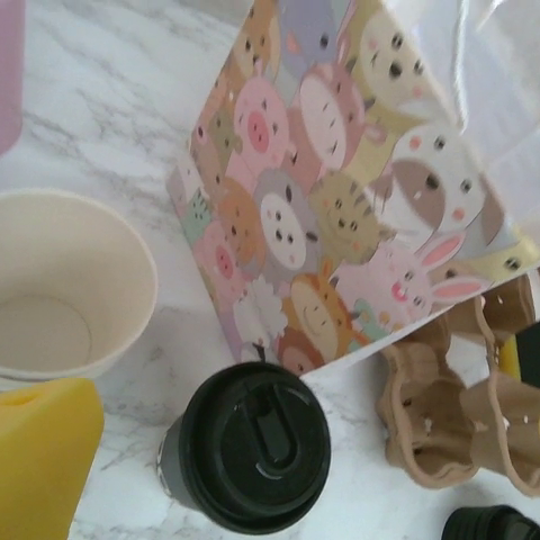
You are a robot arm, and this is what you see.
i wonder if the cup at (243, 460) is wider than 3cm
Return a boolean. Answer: true
